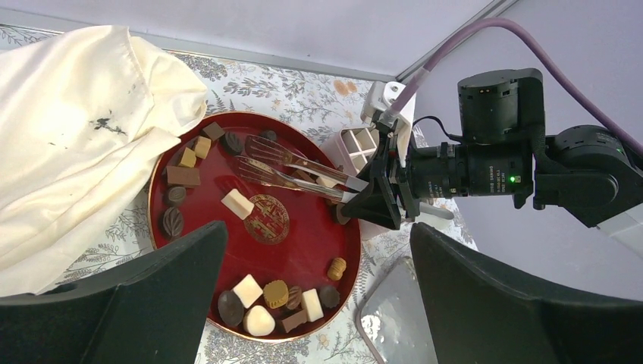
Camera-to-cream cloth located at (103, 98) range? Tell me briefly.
31.8cm.

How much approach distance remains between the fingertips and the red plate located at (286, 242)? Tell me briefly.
About 14.1cm along the axis.

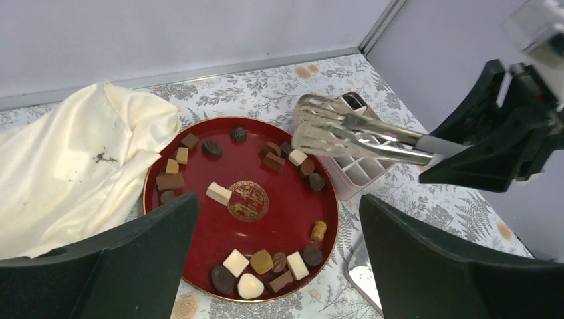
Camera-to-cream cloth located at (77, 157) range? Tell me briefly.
36.3cm.

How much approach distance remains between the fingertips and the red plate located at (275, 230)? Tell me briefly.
About 12.2cm along the axis.

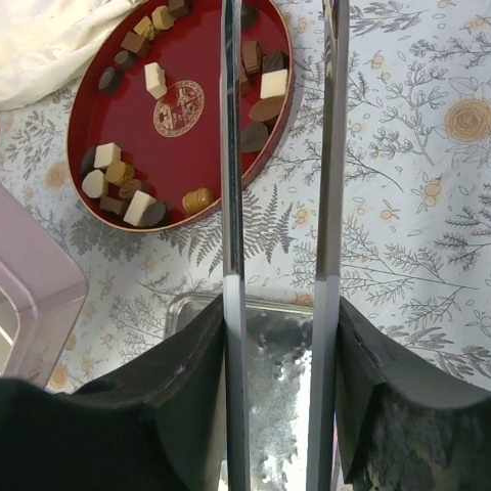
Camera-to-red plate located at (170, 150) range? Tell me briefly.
49.2cm.

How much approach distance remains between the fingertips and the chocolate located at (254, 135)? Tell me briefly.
About 27.6cm along the axis.

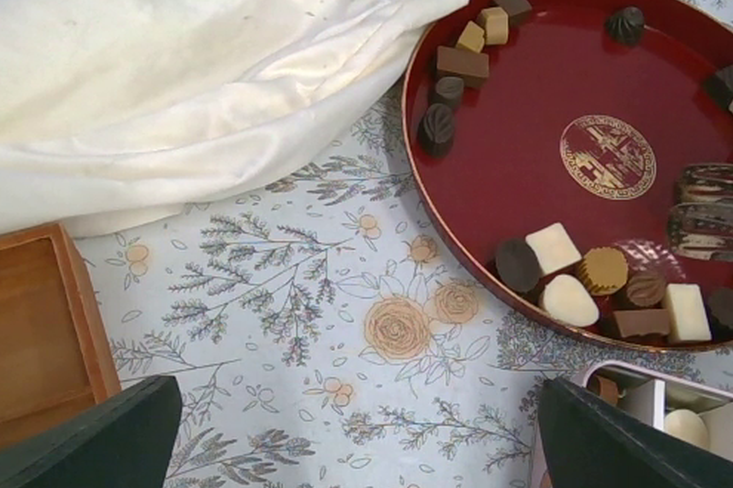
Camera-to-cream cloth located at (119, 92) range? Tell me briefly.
37.1cm.

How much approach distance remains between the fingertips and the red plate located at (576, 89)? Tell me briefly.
About 33.4cm along the axis.

